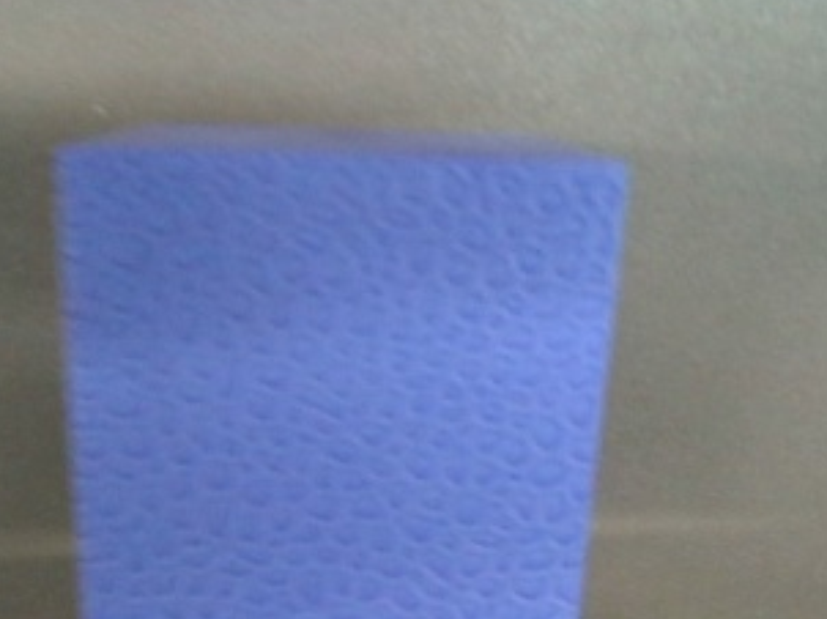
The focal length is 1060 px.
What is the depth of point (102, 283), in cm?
11.2
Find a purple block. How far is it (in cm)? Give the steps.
Position in the image: (340, 338)
Opposite edges: (73, 386), (601, 398)
Size in pixels = √((601 - 73)² + (398 - 386)²) = 528 px
Physical size ≈ 5.7 cm
Distance = focal length × physical size / size in pixels = 1060 × 5.7 / 528 = 11.4 cm
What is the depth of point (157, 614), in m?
0.121
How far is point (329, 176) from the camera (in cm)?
10.9
